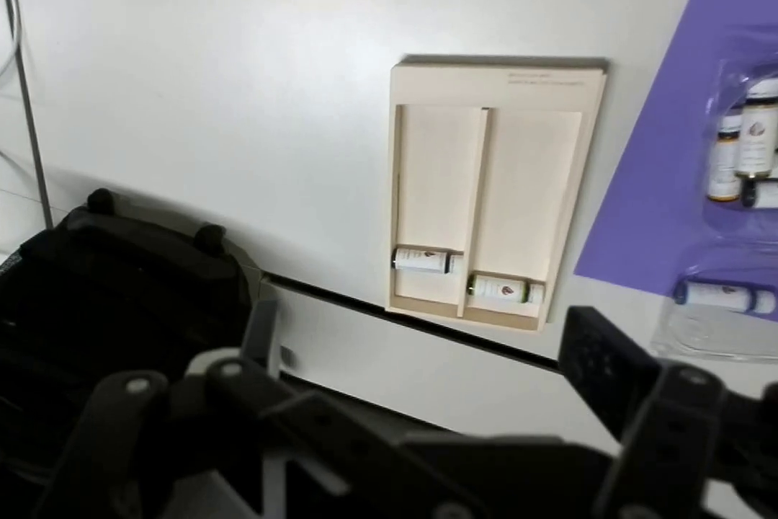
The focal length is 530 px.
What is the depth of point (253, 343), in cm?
12.9
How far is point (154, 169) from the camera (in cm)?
67.7
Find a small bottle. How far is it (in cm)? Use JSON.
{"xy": [758, 139], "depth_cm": 42.6}
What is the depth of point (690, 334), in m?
0.569
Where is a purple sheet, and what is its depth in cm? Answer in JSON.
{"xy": [656, 222], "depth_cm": 52.1}
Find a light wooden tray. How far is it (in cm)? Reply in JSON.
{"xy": [490, 121], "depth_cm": 51.5}
